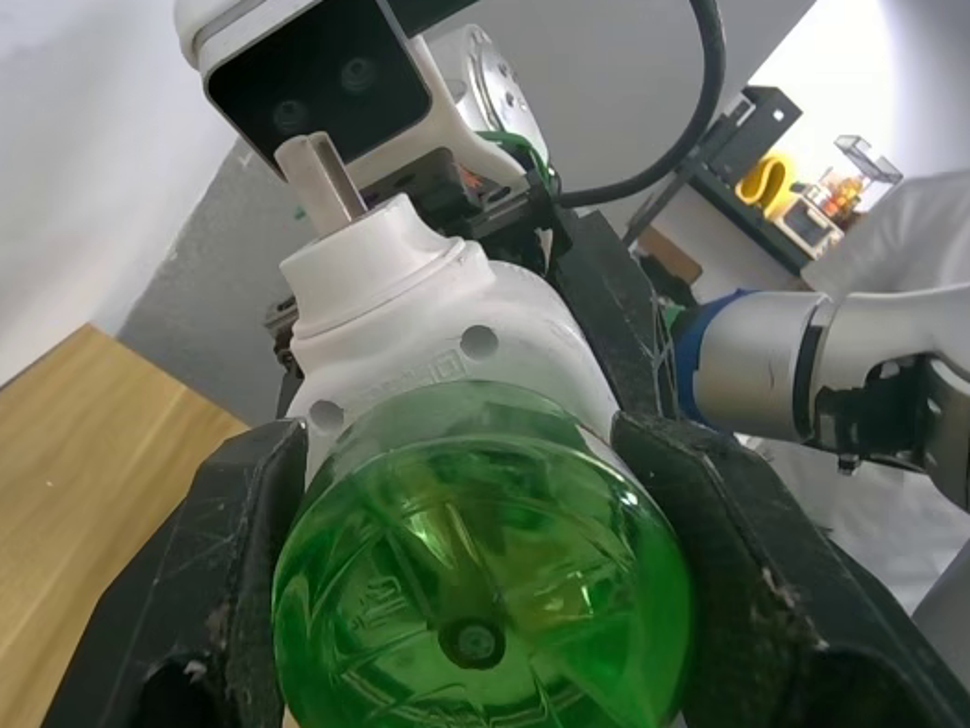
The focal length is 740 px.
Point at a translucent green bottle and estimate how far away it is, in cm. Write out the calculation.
Pixel: (485, 595)
Endpoints: (299, 514), (677, 703)
Size in pixels = √((677 - 299)² + (703 - 514)²) = 423 px
Real size ≈ 4.3 cm
Depth = focal length · real size / size in pixels = 740 · 4.3 / 423 = 7.5 cm
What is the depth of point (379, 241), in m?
0.107
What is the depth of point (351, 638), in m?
0.078
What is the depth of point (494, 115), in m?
0.223
